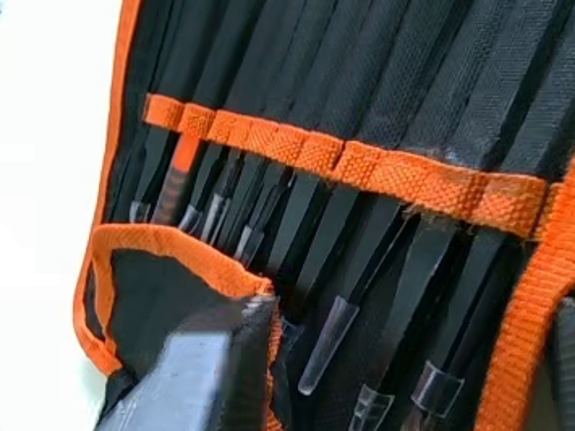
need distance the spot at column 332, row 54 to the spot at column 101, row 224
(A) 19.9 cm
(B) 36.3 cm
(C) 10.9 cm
C
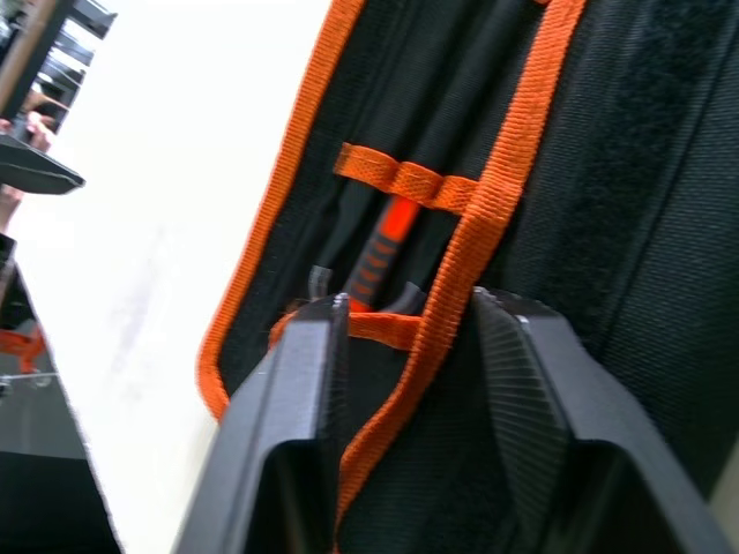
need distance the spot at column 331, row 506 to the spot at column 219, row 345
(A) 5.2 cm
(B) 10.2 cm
B
